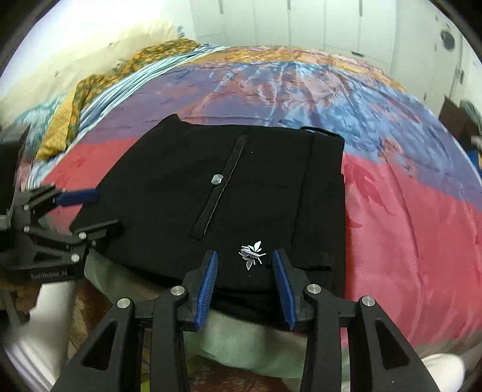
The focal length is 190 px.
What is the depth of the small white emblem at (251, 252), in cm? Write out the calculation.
Real span ≈ 1.4 cm
Endpoints: (249, 245), (256, 264)
Span in pixels = √((256 - 249)² + (264 - 245)²) = 20 px
Distance = focal length · real span / span in pixels = 190 · 1.4 / 20 = 13.3 cm
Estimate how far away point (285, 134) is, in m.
0.189
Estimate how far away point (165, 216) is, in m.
0.152
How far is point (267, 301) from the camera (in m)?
0.112
